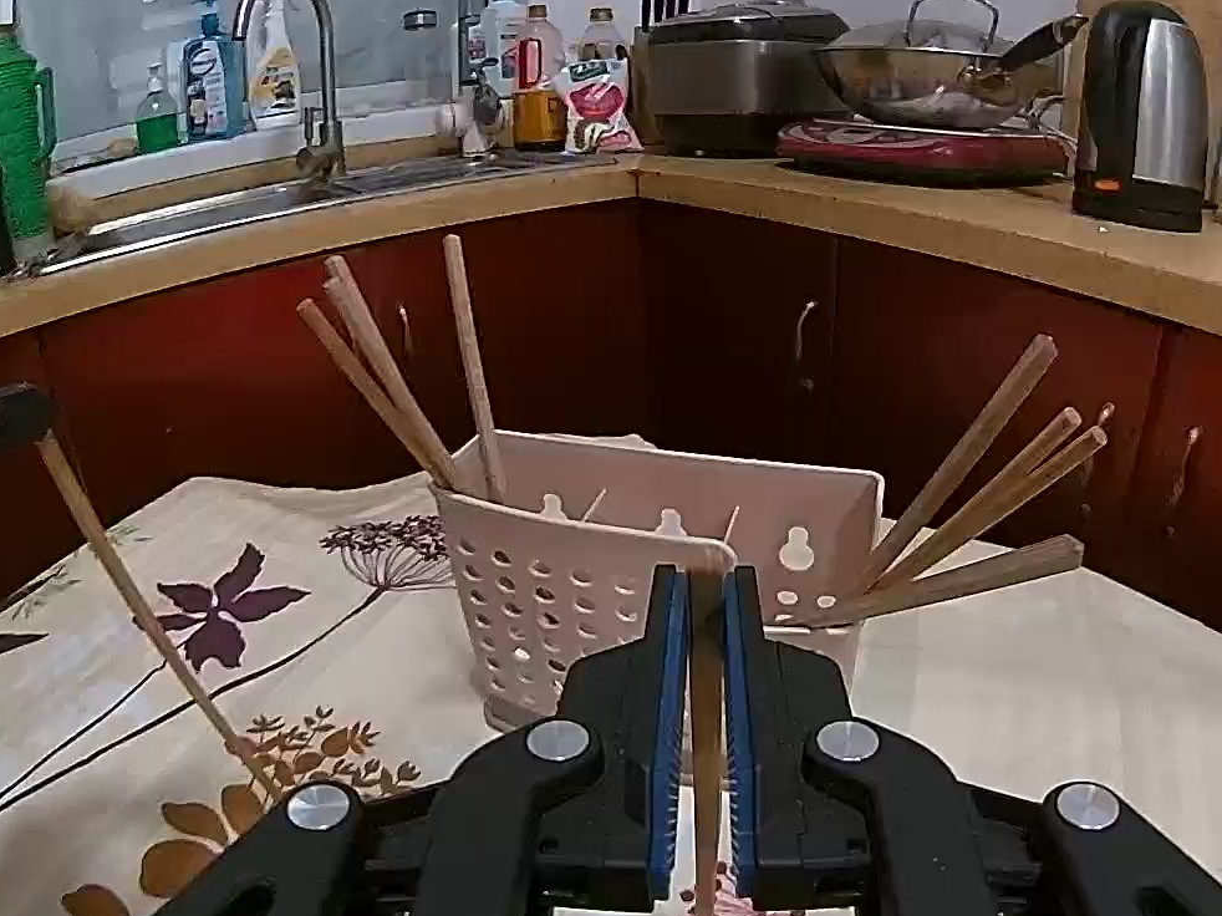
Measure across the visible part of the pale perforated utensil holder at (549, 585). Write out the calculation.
Real size ≈ 16.7 cm
Opposite edges: (461, 598), (805, 465)
Size in the image = √((805 − 461)² + (598 − 465)²) = 369 px
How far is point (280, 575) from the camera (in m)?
0.476
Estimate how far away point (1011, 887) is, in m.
0.060
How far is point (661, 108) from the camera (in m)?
1.118
